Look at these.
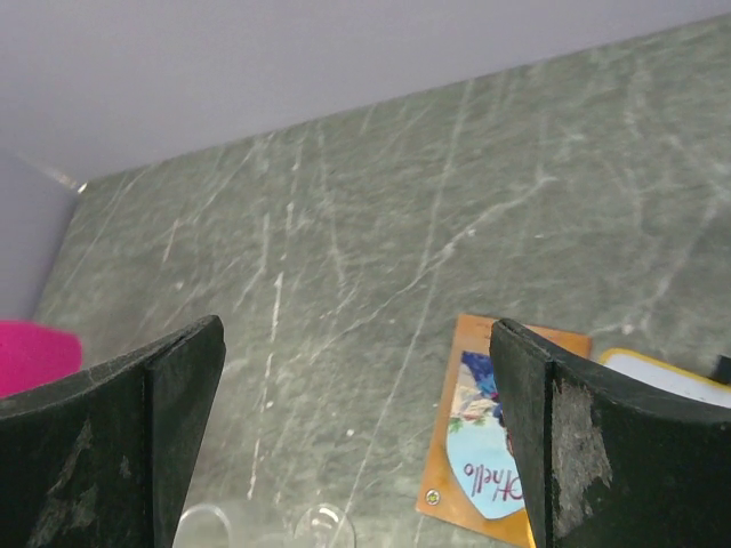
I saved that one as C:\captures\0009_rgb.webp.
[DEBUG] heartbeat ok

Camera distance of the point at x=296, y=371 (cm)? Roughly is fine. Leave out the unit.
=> 54
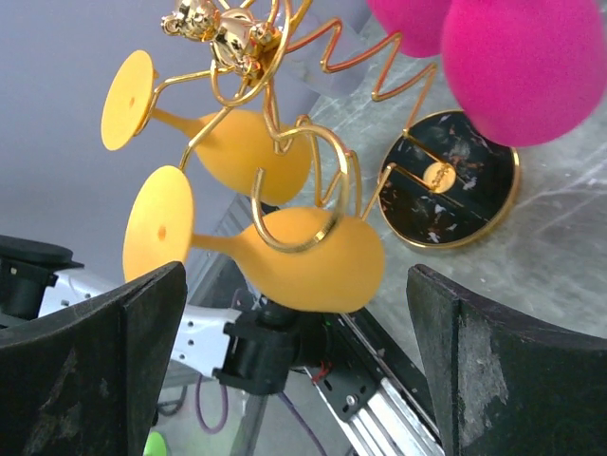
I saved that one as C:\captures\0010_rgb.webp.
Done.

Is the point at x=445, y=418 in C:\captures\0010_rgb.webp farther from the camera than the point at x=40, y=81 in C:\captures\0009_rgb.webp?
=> No.
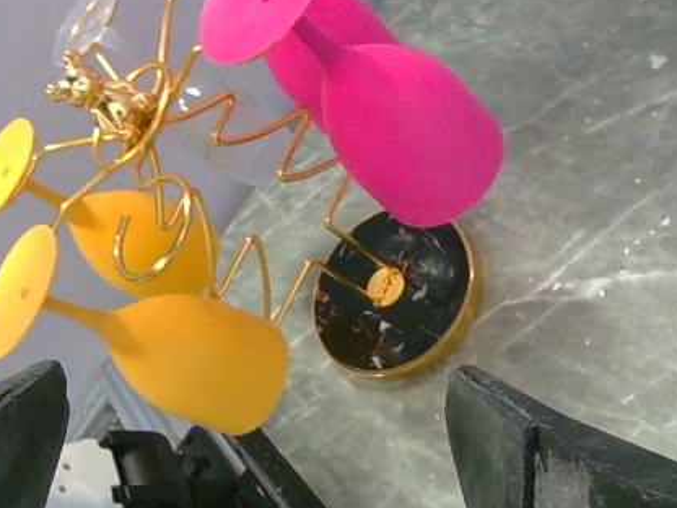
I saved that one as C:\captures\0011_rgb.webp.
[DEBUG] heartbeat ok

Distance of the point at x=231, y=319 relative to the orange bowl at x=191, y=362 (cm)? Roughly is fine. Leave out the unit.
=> 4
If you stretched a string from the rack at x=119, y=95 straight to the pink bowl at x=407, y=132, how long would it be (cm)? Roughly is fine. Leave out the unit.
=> 15
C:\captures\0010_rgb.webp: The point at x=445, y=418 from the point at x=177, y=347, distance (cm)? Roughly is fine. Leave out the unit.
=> 32
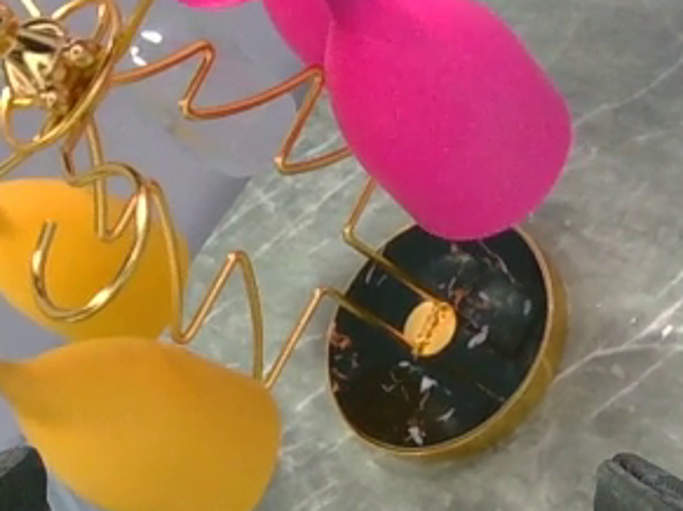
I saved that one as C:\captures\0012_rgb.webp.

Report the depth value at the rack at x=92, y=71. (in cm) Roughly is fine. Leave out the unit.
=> 35
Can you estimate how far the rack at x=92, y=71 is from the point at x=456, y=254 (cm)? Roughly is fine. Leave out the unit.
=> 27
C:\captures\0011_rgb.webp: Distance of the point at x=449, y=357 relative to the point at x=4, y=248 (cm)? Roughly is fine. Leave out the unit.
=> 46
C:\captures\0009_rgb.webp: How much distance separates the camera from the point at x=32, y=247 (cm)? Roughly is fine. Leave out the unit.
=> 83
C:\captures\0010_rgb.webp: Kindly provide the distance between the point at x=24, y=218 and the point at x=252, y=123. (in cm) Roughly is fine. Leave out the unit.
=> 38
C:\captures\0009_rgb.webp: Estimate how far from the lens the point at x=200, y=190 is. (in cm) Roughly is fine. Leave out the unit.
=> 75
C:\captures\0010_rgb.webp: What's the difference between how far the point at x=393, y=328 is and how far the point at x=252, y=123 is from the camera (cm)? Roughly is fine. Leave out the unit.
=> 11
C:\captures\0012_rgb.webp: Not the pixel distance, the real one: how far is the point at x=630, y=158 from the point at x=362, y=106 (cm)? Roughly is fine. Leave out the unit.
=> 25
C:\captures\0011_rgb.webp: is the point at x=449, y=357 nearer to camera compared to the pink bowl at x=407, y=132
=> No.
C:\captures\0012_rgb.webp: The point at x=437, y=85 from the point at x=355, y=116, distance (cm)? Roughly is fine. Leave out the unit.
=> 4
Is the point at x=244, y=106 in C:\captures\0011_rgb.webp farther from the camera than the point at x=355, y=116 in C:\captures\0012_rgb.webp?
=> Yes.
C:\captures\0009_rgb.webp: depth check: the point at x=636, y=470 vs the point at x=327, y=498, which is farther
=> point at x=327, y=498
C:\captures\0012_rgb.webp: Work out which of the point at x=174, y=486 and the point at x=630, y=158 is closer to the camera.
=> point at x=174, y=486
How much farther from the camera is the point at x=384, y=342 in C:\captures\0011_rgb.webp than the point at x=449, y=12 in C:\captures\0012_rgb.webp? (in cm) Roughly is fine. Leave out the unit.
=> 19
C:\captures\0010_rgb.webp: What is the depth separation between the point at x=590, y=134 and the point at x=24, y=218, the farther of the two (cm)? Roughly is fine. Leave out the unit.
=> 15
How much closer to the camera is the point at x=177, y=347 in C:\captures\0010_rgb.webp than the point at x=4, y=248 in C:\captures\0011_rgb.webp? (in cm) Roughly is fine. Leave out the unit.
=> 25
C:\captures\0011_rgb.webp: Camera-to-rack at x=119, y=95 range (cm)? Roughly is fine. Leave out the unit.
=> 34
